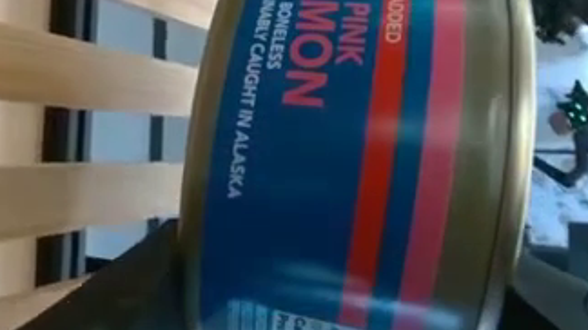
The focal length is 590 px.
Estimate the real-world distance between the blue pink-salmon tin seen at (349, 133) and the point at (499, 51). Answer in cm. 2.5cm
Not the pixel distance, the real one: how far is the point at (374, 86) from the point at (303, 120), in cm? 1.2cm
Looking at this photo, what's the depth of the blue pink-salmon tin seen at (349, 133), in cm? 8.7cm
